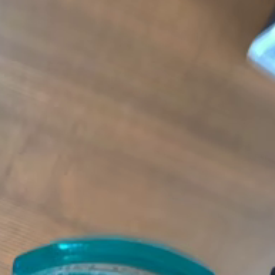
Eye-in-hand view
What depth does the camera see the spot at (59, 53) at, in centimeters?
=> 34.6
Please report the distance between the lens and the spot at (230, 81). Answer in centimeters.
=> 37.3
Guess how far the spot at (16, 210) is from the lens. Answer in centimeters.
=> 33.4
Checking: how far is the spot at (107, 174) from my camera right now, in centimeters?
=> 34.9
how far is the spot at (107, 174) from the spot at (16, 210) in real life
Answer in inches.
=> 2.9
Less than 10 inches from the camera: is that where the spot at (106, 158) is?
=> No.
